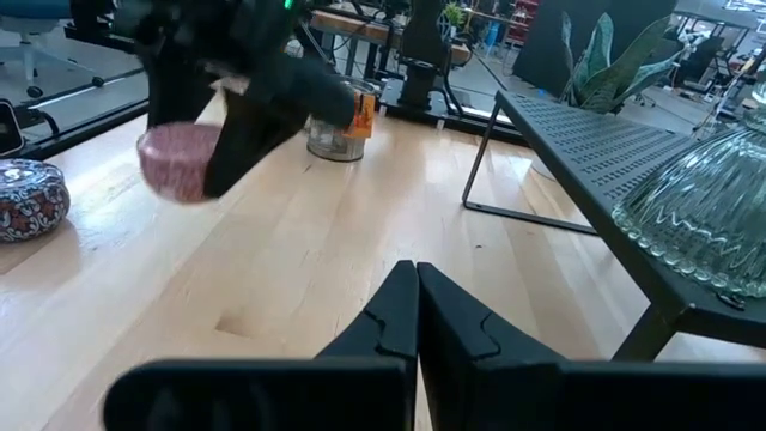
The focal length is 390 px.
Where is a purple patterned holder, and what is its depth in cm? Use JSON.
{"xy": [32, 189], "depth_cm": 26.0}
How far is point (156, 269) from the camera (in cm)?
27.6
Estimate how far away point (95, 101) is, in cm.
243.8
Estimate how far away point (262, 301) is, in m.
0.273
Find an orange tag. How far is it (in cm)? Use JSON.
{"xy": [360, 131], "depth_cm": 47.4}
